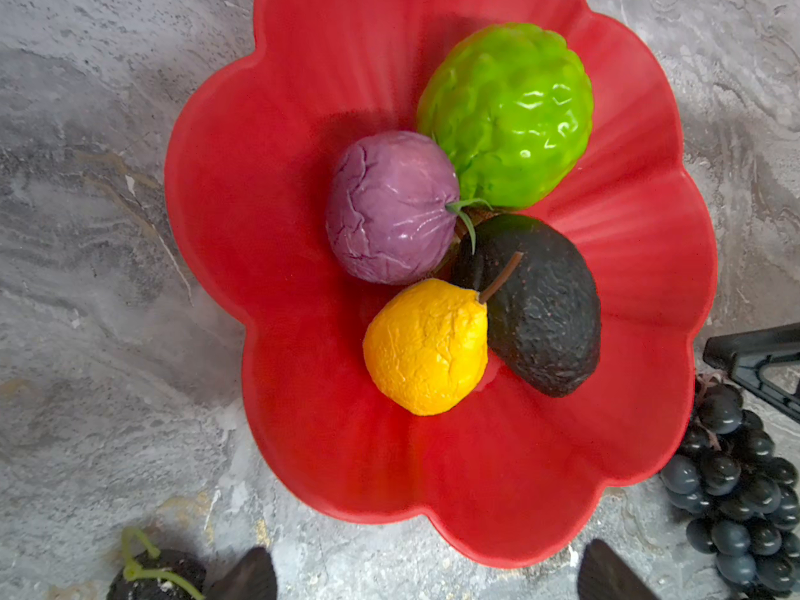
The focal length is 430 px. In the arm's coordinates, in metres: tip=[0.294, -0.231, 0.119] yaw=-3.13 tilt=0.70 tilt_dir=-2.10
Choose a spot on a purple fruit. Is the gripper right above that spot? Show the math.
Purple fruit: pixel (389, 220)
Where the gripper would land: (355, 503)
Offset right in the picture ≈ 0.010 m
Offset up in the picture ≈ 0.093 m
Picture right, in the arm's axes = (cos(yaw), sin(yaw)) = (cos(-3.13), sin(-3.13)) = (-1.000, -0.012)
Picture up, in the arm's axes = (-sin(yaw), cos(yaw)) = (0.012, -1.000)
Move = offset right × picture right + offset up × picture up = 0.010 × (-1.000, -0.012) + 0.093 × (0.012, -1.000) = (-0.009, -0.093) m
Target = tip + move = (0.294, -0.231) + (-0.009, -0.093) = (0.285, -0.324) m
Length of the move = √((-0.009)² + (-0.093)²) = 0.093 m
Lined up (within 0.02 m)? 0.093 ≥ 0.02, so no
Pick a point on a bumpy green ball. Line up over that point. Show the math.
Bumpy green ball: pixel (504, 109)
Where the gripper would land: (355, 503)
Offset right in the picture ≈ 0.052 m
Offset up in the picture ≈ 0.135 m
Picture right, in the arm's axes = (cos(yaw), sin(yaw)) = (cos(-3.13), sin(-3.13)) = (-1.000, -0.012)
Picture up, in the arm's axes = (-sin(yaw), cos(yaw)) = (0.012, -1.000)
Move = offset right × picture right + offset up × picture up = 0.052 × (-1.000, -0.012) + 0.135 × (0.012, -1.000) = (-0.050, -0.136) m
Target = tip + move = (0.294, -0.231) + (-0.050, -0.136) = (0.244, -0.367) m
Length of the move = √((-0.050)² + (-0.136)²) = 0.145 m
Lined up before moving (within 0.02 m)? 0.145 ≥ 0.02, so no
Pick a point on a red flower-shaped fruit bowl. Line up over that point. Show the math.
Red flower-shaped fruit bowl: pixel (368, 0)
Where the gripper would land: (355, 503)
Offset right in the picture ≈ 0.005 m
Offset up in the picture ≈ 0.184 m
Picture right, in the arm's axes = (cos(yaw), sin(yaw)) = (cos(-3.13), sin(-3.13)) = (-1.000, -0.012)
Picture up, in the arm's axes = (-sin(yaw), cos(yaw)) = (0.012, -1.000)
Move = offset right × picture right + offset up × picture up = 0.005 × (-1.000, -0.012) + 0.184 × (0.012, -1.000) = (-0.003, -0.184) m
Target = tip + move = (0.294, -0.231) + (-0.003, -0.184) = (0.291, -0.415) m
Length of the move = √((-0.003)² + (-0.184)²) = 0.184 m
Lined up before moving (within 0.02 m)? 0.184 ≥ 0.02, so no
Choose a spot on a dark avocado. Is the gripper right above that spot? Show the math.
Dark avocado: pixel (546, 304)
Where the gripper would land: (355, 503)
Offset right in the picture ≈ 0.079 m
Offset up in the picture ≈ 0.067 m
Picture right, in the arm's axes = (cos(yaw), sin(yaw)) = (cos(-3.13), sin(-3.13)) = (-1.000, -0.012)
Picture up, in the arm's axes = (-sin(yaw), cos(yaw)) = (0.012, -1.000)
Move = offset right × picture right + offset up × picture up = 0.079 × (-1.000, -0.012) + 0.067 × (0.012, -1.000) = (-0.078, -0.068) m
Target = tip + move = (0.294, -0.231) + (-0.078, -0.068) = (0.216, -0.299) m
Length of the move = √((-0.078)² + (-0.068)²) = 0.103 m
Lined up (within 0.02 m)? 0.103 ≥ 0.02, so no
